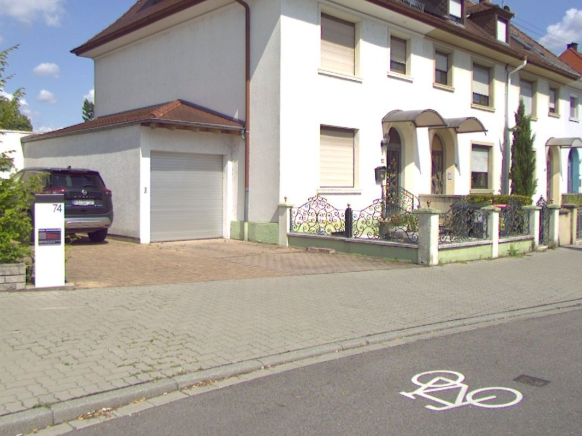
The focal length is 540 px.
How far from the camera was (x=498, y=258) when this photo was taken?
38.0 feet

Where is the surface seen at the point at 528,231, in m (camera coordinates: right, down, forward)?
(5.43, 0.29, 13.59)

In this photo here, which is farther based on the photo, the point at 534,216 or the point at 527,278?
the point at 534,216

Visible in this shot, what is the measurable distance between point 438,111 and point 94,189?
11.5m

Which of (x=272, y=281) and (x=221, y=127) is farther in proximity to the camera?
(x=221, y=127)

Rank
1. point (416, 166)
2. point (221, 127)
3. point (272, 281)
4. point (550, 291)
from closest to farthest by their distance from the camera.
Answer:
point (272, 281) → point (550, 291) → point (221, 127) → point (416, 166)

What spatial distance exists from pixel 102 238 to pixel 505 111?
16271 millimetres

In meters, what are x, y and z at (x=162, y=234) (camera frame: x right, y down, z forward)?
(-3.09, 0.40, 12.78)

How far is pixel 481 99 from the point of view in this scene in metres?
20.8

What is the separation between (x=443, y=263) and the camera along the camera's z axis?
10506 mm

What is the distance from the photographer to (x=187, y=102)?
1528 cm

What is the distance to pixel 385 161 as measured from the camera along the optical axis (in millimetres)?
16083

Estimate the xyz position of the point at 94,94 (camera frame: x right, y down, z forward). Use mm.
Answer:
(-7230, -4388, 19027)

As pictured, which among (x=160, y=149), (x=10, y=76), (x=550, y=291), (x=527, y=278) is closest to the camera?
(x=10, y=76)

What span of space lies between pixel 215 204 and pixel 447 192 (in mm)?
8847

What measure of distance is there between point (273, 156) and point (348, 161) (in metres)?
2.87

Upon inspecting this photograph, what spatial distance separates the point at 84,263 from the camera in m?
8.97

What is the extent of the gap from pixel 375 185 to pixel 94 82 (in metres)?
10.8

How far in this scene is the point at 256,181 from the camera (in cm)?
1351

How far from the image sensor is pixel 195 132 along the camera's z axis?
43.1 ft

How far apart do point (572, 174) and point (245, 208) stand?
1943cm

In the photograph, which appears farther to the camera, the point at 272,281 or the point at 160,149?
the point at 160,149

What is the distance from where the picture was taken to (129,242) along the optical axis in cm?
1235
